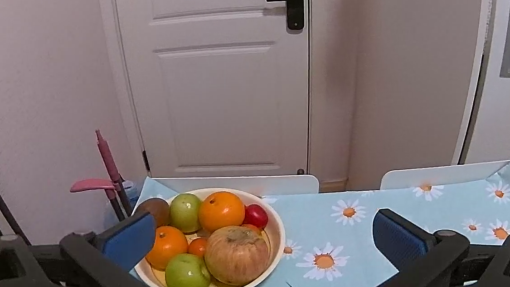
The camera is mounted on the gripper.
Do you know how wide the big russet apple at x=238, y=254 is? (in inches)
Roughly 2.7in.
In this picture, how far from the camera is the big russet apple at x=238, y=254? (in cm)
Roughly 34.2cm.
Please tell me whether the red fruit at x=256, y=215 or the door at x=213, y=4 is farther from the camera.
The door.
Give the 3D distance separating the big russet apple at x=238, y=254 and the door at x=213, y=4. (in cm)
Roughly 107.1cm.
